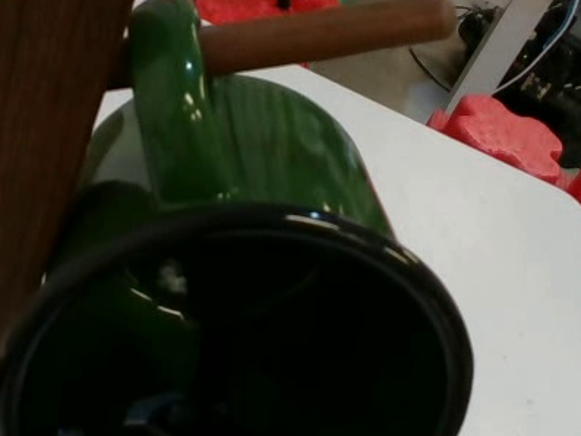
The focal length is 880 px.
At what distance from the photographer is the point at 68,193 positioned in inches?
6.76

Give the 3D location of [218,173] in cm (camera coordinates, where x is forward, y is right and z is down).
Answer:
(15.1, -1.2, -0.8)

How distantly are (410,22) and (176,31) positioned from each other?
0.137 feet

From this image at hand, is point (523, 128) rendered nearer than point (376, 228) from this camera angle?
No

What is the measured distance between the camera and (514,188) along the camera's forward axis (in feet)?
2.522

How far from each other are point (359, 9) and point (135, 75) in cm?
4.2

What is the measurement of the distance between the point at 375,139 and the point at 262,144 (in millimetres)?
578

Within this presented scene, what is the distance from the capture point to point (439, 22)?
6.19 inches

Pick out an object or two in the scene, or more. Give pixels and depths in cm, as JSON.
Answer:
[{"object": "peg", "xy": [344, 32], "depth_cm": 15.7}, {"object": "mug", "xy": [240, 324], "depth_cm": 24.4}]

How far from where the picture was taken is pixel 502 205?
738 millimetres

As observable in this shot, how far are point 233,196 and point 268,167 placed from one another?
1.5cm

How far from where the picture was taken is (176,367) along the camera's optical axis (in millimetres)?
229

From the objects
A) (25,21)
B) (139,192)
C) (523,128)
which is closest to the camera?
(25,21)

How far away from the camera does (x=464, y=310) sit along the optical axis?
0.613 m

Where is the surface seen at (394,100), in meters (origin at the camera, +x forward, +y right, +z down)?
(2.038, 0.239, -0.272)

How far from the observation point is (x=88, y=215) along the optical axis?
0.174m

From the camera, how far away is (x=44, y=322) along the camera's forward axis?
0.155m

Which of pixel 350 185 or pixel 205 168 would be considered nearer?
pixel 205 168
